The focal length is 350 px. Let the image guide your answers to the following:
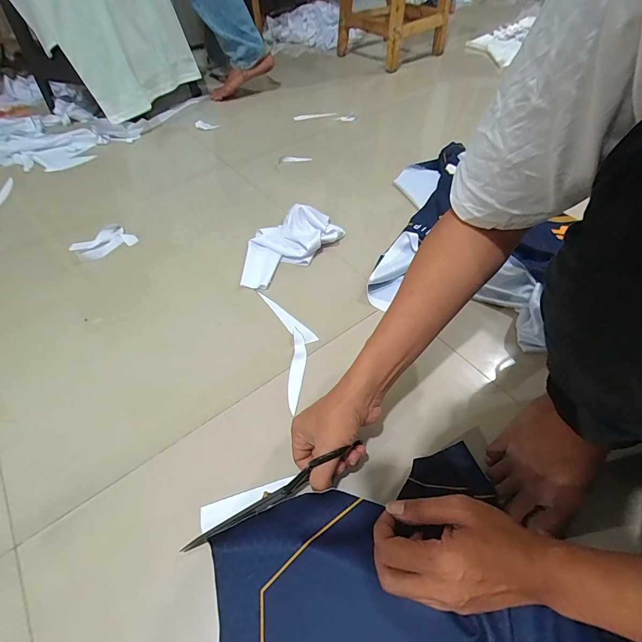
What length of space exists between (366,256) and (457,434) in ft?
4.619

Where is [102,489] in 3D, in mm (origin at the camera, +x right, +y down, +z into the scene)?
(-270, 208, 431)

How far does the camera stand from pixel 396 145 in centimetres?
143.8

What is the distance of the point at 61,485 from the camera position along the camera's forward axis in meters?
0.436

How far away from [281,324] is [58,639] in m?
0.441

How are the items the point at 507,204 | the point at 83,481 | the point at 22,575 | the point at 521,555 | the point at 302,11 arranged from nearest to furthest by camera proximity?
1. the point at 521,555
2. the point at 507,204
3. the point at 22,575
4. the point at 83,481
5. the point at 302,11

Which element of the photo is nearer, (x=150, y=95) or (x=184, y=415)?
(x=184, y=415)

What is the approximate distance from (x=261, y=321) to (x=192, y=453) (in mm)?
233

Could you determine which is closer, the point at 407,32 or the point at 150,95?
the point at 150,95

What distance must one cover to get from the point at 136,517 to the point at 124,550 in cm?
3.2

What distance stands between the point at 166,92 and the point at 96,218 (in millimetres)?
514

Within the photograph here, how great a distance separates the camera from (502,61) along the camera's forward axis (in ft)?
4.469

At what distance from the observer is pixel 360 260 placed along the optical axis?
179.1 centimetres

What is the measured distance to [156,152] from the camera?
3.010ft

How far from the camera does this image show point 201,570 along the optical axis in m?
0.379

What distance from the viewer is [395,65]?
1.325 metres

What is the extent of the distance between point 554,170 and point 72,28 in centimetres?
106.6

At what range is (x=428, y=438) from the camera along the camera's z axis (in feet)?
1.537

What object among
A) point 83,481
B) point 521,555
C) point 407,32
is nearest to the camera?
point 521,555

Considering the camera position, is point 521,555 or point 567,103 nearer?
point 567,103

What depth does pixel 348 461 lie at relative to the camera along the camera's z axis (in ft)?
1.313

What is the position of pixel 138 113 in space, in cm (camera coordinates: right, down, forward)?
(-48.9, -55.7, 93.7)

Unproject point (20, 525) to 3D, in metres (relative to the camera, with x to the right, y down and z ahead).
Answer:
(-0.351, 0.239, 0.408)
